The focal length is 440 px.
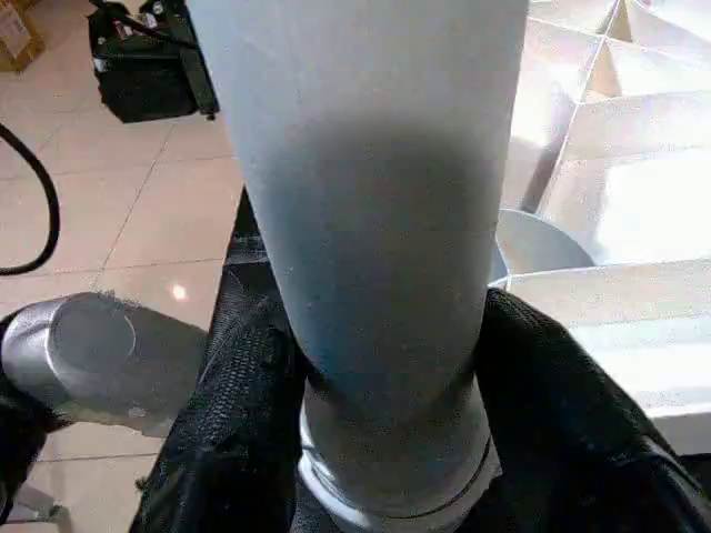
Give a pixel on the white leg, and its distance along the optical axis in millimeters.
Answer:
[372,190], 59 millimeters

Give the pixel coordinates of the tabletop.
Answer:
[623,210]

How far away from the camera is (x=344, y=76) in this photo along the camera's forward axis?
50mm

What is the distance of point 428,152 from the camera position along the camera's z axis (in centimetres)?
5.7

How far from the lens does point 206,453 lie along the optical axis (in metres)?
0.063

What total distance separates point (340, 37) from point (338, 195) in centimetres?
1.9

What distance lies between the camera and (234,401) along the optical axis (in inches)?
2.76

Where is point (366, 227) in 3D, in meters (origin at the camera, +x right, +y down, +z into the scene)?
(0.001, -0.006, 0.062)

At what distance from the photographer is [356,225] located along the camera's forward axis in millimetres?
62

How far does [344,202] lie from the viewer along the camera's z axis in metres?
0.060

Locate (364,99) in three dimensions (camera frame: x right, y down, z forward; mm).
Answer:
(1, -20, 52)

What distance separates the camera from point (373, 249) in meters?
0.064

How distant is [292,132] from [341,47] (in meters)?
0.012

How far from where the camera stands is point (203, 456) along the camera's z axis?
6.3cm
